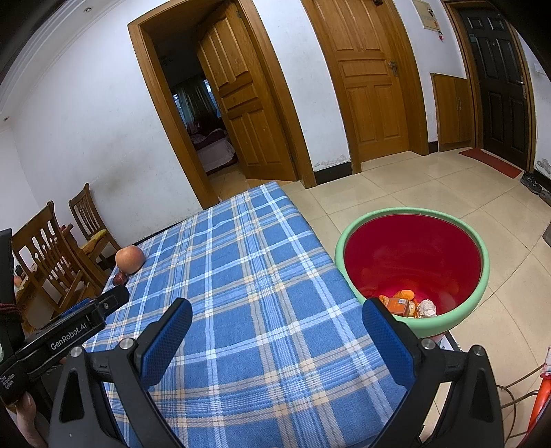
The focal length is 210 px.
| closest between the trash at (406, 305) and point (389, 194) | the trash at (406, 305) |
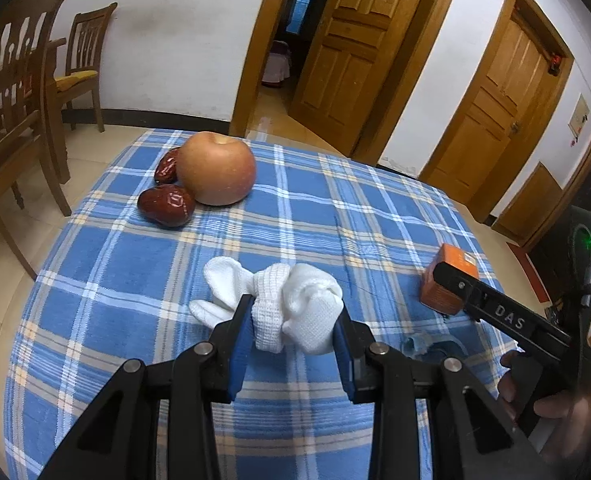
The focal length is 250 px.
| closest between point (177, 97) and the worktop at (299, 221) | the worktop at (299, 221) |
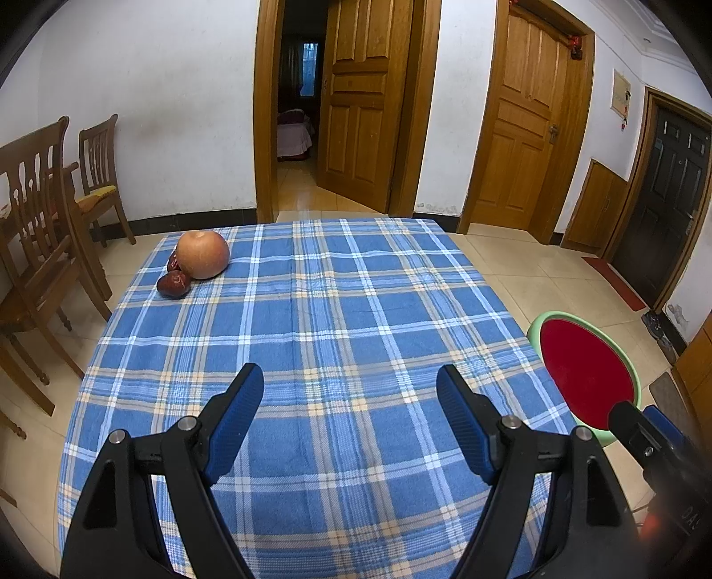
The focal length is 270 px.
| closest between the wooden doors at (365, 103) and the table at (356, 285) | the table |
